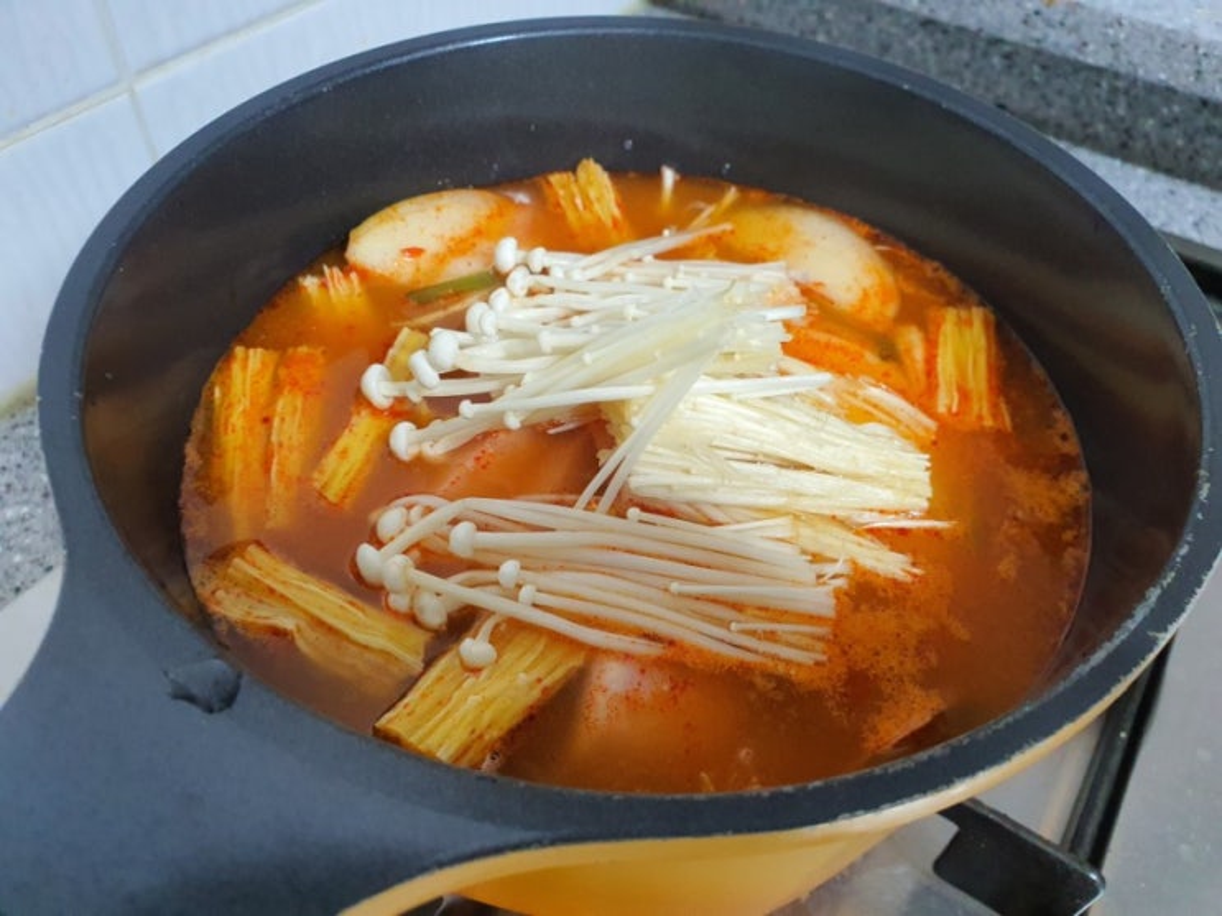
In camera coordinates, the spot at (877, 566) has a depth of 0.386 m.
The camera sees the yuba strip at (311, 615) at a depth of 0.365 m.
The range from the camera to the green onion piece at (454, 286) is 0.444 m.
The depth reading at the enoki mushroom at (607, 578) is 0.376 m.
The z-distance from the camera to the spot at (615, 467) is 0.391 m.
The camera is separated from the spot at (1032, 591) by 0.388 m.
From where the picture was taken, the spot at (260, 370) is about 0.417 m away.
